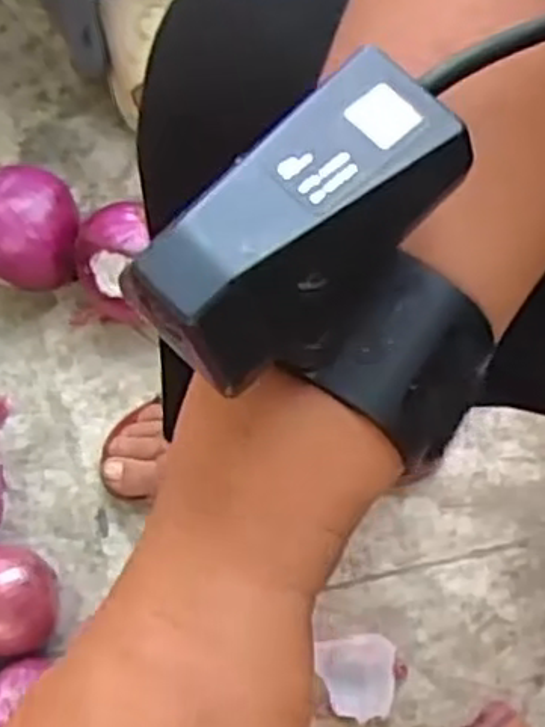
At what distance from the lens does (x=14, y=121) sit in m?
0.821

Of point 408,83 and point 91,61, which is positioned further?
point 91,61

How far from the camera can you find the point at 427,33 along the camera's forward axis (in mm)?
222

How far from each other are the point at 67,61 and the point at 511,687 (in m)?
0.619

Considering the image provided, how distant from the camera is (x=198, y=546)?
0.202 m

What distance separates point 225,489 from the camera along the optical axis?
20.7 cm

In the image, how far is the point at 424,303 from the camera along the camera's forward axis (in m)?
0.214

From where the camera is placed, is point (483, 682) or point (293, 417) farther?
point (483, 682)

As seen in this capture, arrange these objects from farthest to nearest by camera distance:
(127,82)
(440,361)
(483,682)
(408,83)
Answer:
1. (127,82)
2. (483,682)
3. (440,361)
4. (408,83)

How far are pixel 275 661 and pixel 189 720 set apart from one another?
0.022 metres

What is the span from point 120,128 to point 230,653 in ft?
2.282

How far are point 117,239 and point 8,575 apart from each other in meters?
0.251

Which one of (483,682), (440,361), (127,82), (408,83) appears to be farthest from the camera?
(127,82)

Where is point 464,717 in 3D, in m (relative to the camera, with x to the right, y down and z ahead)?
(0.135, 0.249, 0.662)

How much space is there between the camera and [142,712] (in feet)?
0.614

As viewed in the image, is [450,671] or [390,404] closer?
[390,404]

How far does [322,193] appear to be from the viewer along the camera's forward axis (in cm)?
18.2

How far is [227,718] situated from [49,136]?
709 millimetres

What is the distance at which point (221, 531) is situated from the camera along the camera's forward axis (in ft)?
0.668

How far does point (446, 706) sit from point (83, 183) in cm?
50.4

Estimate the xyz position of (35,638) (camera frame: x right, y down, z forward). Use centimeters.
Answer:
(-16.3, 19.0, 63.9)

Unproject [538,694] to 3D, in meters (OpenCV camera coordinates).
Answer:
(0.187, 0.234, 0.667)

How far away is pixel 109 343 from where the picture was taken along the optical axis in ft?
2.499
